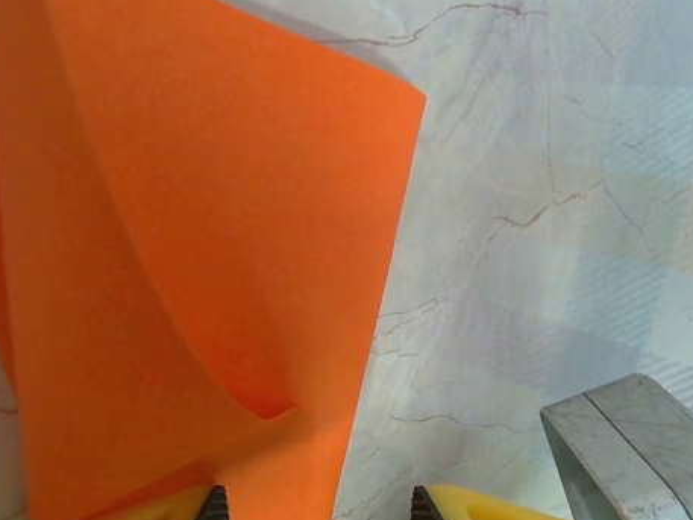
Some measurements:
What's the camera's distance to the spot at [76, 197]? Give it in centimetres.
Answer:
Looks like 6.3 cm.
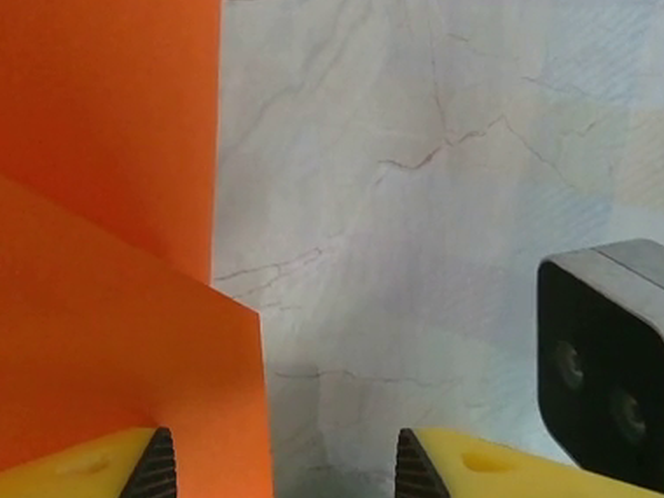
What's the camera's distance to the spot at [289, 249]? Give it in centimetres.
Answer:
Looks like 13.7 cm.
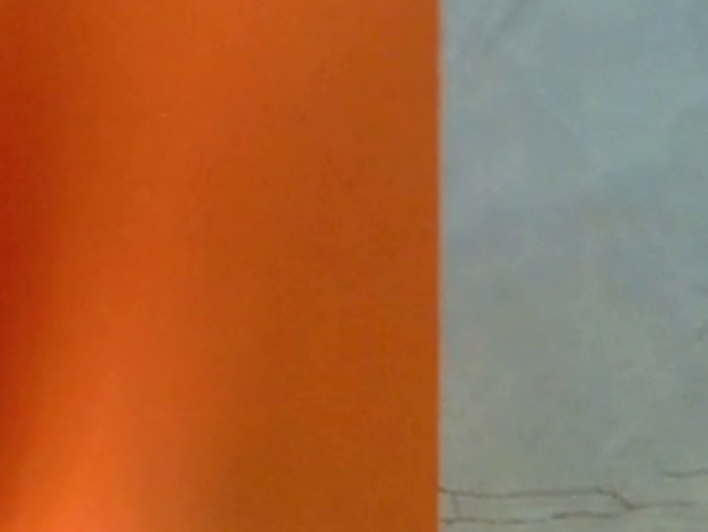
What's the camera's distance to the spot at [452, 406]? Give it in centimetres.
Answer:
Looks like 8.2 cm.
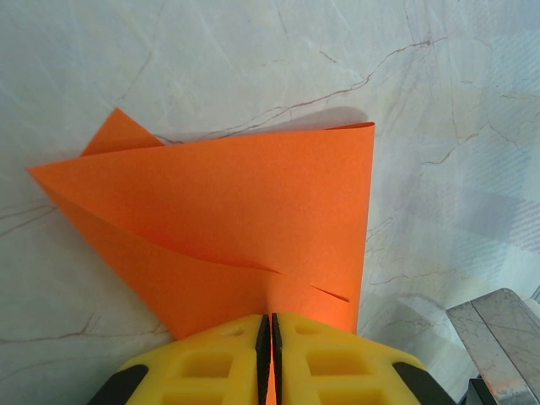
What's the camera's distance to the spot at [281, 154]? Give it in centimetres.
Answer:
Looks like 7.9 cm.
